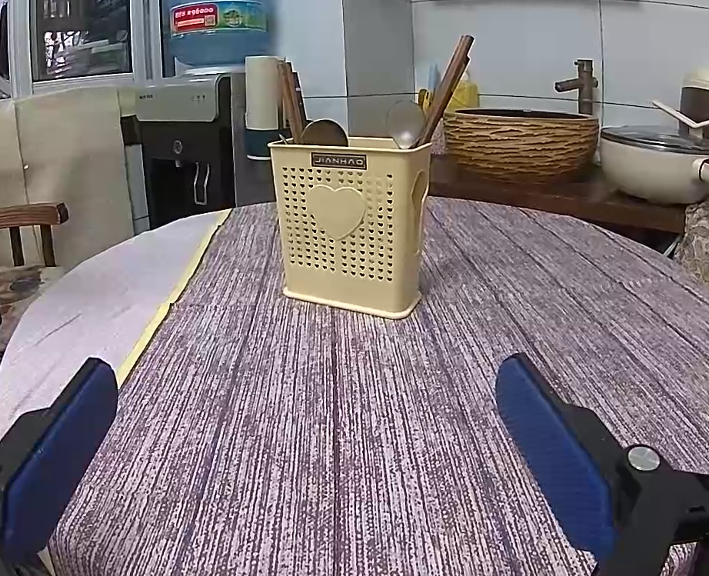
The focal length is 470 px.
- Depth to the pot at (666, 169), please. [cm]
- About 72.2cm
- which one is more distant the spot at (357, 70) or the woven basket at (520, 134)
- The spot at (357, 70)
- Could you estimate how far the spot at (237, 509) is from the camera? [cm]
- About 23.2cm
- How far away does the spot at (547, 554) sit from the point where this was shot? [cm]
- About 19.8cm
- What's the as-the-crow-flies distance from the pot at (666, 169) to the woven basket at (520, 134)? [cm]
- About 31.3cm
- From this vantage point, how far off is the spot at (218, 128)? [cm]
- About 96.6cm
